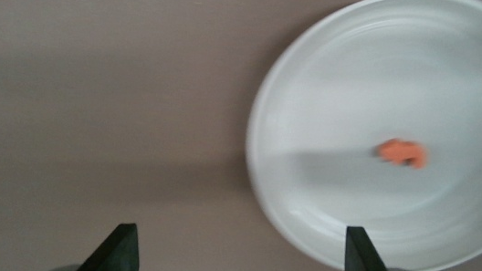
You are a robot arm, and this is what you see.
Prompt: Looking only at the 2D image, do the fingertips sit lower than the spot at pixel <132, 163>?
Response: Yes.

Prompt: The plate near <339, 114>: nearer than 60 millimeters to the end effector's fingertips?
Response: No.

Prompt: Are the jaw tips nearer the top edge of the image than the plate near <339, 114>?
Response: No.

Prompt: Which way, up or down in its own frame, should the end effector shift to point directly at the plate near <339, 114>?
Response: Up.

